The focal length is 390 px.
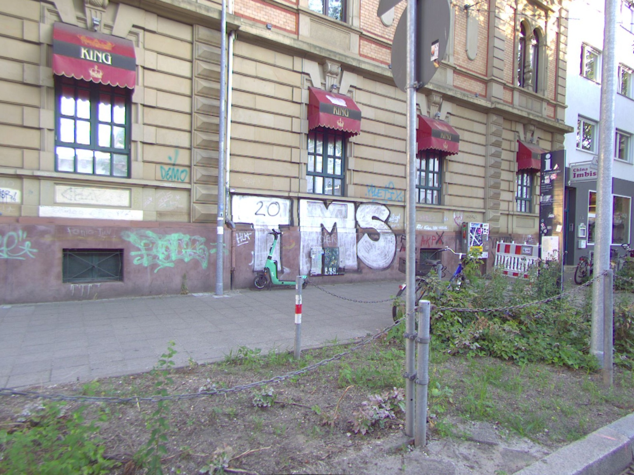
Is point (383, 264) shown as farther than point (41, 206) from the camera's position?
Yes

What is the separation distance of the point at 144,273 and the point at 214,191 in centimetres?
191

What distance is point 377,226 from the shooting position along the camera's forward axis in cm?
999

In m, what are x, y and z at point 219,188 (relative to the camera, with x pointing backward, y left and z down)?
(-7.46, 1.88, -0.91)

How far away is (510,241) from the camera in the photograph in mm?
11421

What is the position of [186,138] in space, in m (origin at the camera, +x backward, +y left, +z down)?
(-7.40, 2.49, -1.81)

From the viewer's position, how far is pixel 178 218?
7329 millimetres

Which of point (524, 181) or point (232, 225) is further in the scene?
point (524, 181)

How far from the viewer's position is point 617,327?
16.7 feet

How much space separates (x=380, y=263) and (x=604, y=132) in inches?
248

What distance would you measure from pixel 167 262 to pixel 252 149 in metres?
2.81

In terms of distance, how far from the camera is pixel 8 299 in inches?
228

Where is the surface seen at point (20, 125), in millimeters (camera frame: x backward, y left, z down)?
(-6000, 4634, -1682)

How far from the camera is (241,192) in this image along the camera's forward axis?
804 centimetres

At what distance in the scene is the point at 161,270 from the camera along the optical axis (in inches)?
276

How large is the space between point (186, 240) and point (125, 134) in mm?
2097

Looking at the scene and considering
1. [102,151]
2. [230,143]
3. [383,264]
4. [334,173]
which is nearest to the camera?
[102,151]

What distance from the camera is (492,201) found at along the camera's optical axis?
489 inches

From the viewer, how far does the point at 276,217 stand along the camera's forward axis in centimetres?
847

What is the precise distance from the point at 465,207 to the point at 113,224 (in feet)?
31.7

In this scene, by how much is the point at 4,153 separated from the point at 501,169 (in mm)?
13004

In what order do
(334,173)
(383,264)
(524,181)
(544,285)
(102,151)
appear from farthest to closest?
1. (524,181)
2. (383,264)
3. (334,173)
4. (102,151)
5. (544,285)

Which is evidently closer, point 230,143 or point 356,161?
point 230,143
